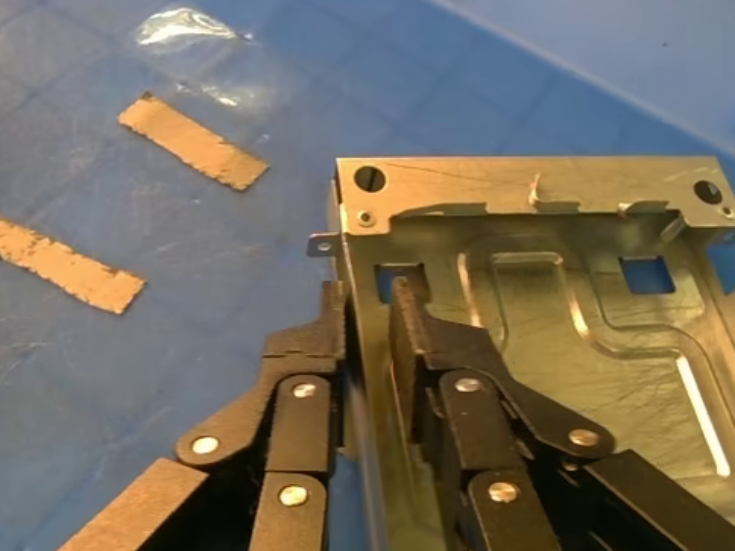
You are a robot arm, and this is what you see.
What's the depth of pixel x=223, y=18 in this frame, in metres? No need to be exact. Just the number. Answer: 0.27
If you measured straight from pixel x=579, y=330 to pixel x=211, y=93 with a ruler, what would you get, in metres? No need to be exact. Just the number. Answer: 0.16
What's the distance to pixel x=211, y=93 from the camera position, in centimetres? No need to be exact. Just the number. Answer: 25
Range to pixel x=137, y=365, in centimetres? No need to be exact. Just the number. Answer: 19
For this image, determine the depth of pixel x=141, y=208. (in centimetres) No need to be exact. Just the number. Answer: 22
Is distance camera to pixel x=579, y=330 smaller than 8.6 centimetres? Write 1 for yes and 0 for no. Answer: 0
